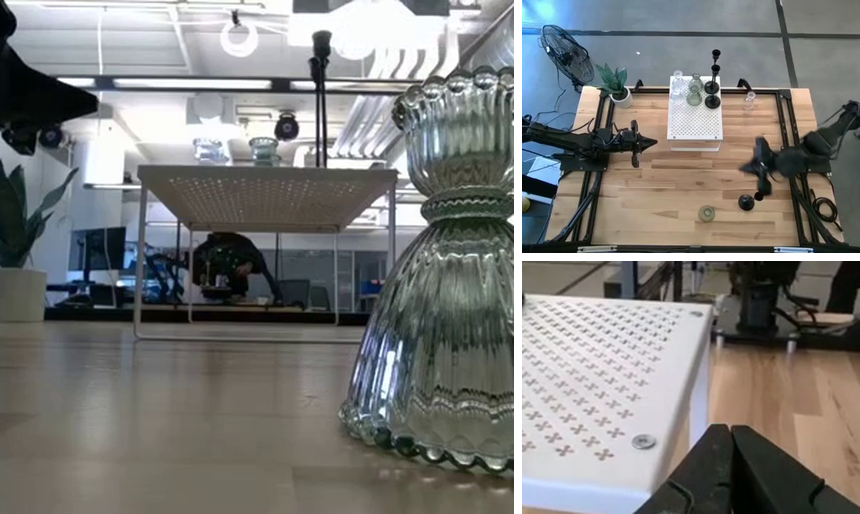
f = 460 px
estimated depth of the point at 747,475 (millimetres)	82
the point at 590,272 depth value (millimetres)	3972
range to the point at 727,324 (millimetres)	710
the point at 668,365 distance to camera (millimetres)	255
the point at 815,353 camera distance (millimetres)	672
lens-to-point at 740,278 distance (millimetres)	675
